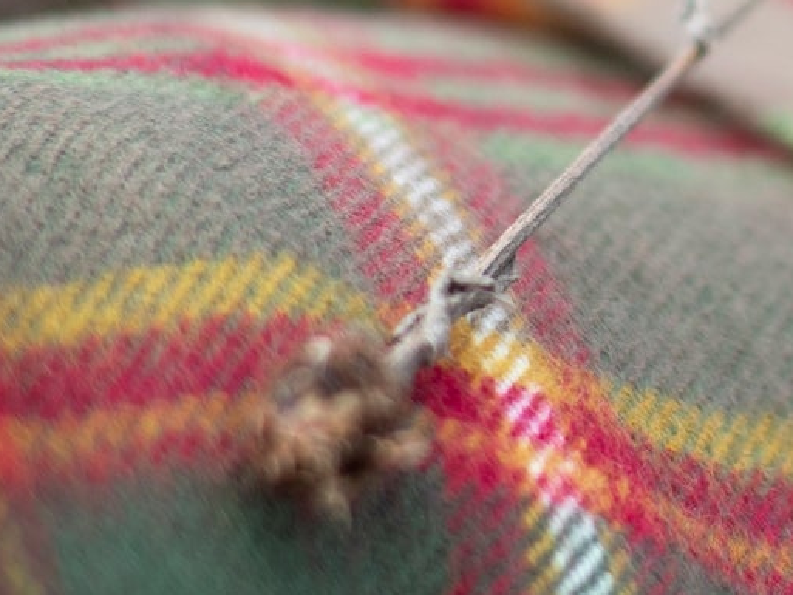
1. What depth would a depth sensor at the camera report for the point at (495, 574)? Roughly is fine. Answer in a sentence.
It's roughly 304 mm from the lens.
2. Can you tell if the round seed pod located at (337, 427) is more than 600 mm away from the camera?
no
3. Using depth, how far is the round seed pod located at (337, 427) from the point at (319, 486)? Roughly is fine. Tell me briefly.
5 mm or so.
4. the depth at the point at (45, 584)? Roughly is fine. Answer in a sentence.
The camera is 286 mm from the point at (45, 584).
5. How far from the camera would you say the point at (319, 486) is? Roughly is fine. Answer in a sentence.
The depth is 290 mm.
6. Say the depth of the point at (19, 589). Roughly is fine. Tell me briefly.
Around 285 mm.
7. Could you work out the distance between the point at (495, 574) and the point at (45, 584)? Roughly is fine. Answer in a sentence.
It's about 38 mm.
